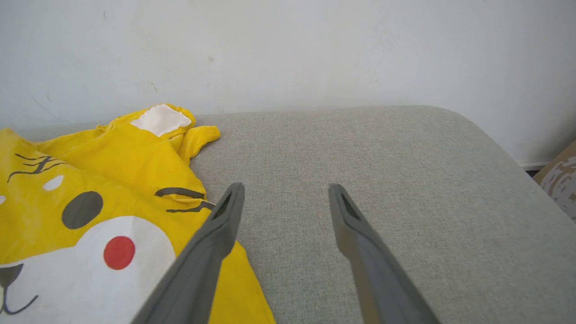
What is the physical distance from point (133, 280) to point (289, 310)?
0.107m

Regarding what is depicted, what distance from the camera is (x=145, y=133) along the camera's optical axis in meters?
0.266

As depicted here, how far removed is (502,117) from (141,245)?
717mm

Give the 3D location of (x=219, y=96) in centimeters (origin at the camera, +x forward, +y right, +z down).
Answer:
(44.1, -13.3, -12.9)

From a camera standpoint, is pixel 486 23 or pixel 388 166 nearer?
pixel 388 166

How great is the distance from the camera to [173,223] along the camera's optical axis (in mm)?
176

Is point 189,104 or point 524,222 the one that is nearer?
point 524,222

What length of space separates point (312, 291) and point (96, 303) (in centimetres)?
14.3

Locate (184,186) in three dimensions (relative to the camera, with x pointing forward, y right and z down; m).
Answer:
(0.208, -0.095, 0.024)

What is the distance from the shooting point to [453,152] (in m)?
0.276

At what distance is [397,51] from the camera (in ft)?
1.266

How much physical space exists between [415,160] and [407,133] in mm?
57

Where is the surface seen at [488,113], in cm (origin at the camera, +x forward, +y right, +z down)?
(48.9, 45.9, -11.2)

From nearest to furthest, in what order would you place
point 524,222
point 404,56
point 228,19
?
point 524,222 < point 228,19 < point 404,56

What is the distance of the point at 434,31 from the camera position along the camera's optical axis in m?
0.364

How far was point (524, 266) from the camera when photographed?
176 millimetres

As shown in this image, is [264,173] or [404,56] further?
[404,56]

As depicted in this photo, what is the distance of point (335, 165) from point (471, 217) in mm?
140

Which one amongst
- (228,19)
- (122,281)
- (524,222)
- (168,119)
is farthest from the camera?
(228,19)

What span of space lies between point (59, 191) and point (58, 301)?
0.300 feet

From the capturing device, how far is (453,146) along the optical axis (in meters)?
0.286

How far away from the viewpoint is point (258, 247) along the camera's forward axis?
0.184 metres

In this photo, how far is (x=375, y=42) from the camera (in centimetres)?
37.4
